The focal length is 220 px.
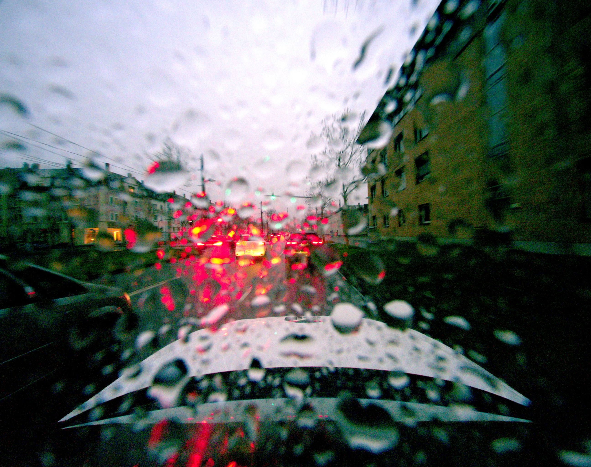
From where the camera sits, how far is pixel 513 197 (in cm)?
986

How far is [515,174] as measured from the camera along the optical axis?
9684 millimetres

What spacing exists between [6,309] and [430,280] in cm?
678

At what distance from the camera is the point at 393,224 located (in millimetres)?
22503

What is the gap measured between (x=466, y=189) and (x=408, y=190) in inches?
268

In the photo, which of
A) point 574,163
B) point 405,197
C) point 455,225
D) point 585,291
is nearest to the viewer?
point 585,291

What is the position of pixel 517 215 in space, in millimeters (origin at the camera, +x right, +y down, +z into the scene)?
(9503, -740, 9669)

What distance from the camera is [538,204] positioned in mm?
8804

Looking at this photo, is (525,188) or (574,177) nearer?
(574,177)

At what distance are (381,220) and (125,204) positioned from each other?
184 ft

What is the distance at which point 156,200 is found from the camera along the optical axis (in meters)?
62.8

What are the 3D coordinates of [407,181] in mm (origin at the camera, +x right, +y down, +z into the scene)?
(9402, -4353, 19271)

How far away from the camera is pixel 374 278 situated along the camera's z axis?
6.38 m

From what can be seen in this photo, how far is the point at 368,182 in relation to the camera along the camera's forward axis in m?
13.8

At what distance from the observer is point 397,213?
2157 centimetres

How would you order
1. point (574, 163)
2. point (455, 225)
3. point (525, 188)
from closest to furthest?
1. point (574, 163)
2. point (525, 188)
3. point (455, 225)

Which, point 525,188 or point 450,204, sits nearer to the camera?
point 525,188

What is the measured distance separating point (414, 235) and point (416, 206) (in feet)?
7.86

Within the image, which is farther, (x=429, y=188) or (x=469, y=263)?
(x=429, y=188)

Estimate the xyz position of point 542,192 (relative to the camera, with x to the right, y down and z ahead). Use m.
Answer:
(9.51, -1.55, 8.67)

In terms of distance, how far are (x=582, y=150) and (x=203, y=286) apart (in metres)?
13.1

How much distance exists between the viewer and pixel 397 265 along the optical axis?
7845mm

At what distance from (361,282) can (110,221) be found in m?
59.2
